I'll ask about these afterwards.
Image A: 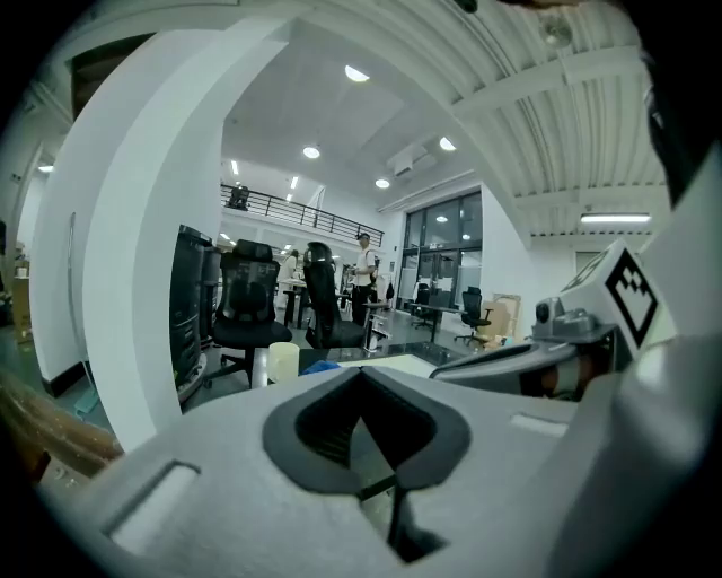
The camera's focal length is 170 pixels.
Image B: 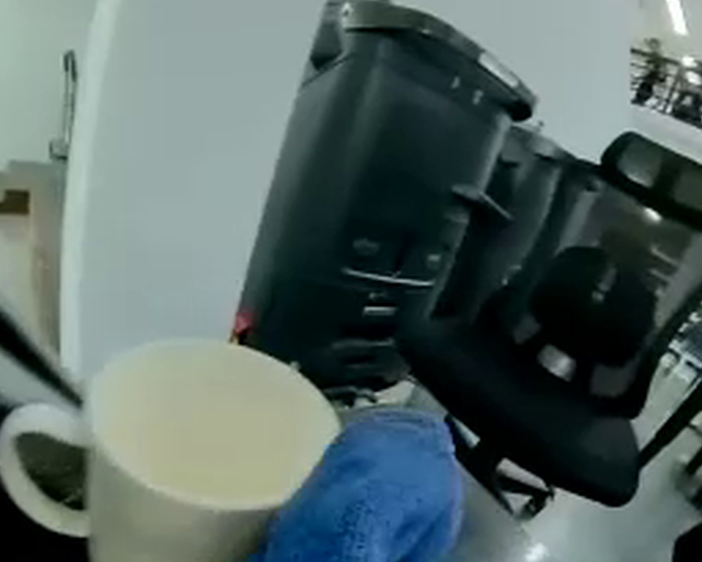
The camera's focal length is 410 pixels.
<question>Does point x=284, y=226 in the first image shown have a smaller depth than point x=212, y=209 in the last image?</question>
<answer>nope</answer>
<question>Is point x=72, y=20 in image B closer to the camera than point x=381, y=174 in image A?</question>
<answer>yep</answer>
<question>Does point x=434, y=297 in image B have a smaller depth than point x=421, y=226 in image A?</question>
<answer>yep</answer>
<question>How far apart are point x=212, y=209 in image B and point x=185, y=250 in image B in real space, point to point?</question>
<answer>0.07 m</answer>
